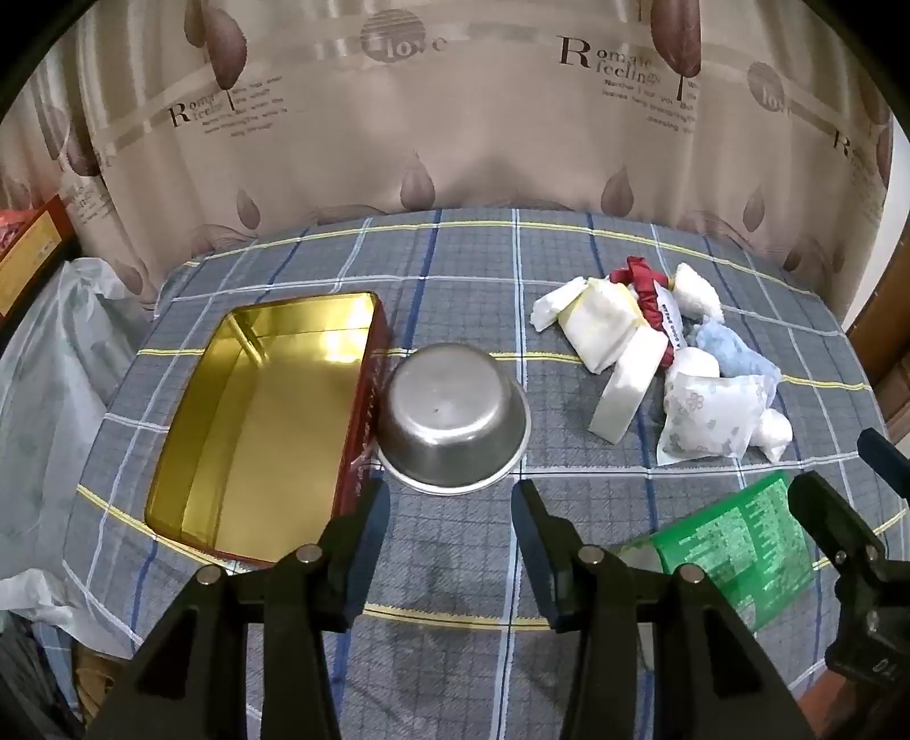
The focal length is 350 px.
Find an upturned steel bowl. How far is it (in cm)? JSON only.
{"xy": [451, 416], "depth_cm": 23.1}
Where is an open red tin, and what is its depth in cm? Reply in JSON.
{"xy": [255, 422], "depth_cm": 28.2}
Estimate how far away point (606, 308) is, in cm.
27.3
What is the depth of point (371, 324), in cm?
27.3
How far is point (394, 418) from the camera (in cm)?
23.6
